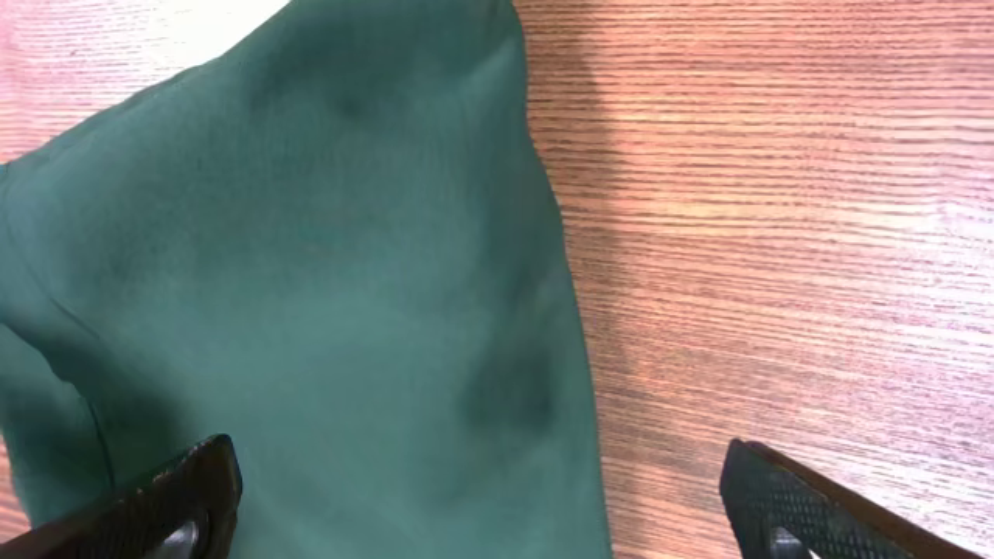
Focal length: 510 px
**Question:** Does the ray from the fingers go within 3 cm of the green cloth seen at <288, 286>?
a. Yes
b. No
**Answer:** b

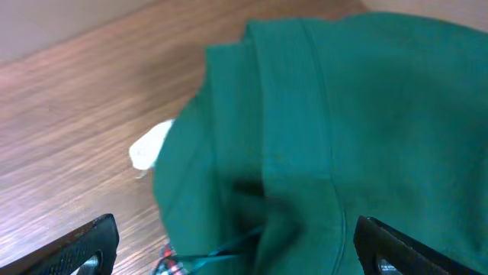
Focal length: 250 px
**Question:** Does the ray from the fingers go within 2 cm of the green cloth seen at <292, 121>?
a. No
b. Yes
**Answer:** a

